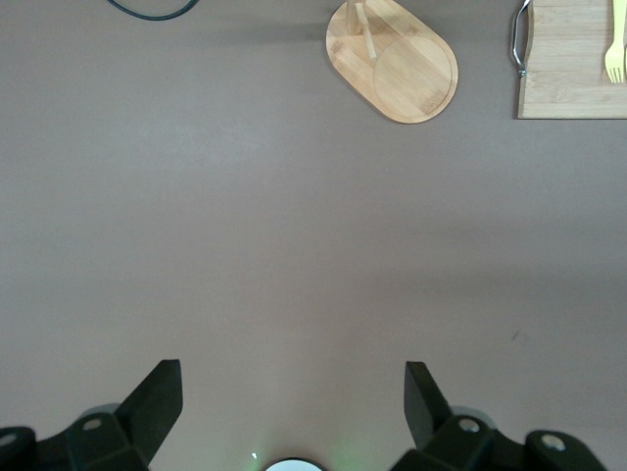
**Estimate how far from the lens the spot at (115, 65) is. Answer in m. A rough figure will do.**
roughly 0.60 meters

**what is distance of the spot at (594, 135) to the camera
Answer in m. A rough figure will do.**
roughly 0.59 meters

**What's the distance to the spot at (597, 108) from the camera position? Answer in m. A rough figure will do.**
roughly 0.57 meters

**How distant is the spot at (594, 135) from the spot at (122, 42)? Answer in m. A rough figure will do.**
roughly 0.76 meters

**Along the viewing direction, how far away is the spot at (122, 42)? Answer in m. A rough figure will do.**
roughly 0.60 meters

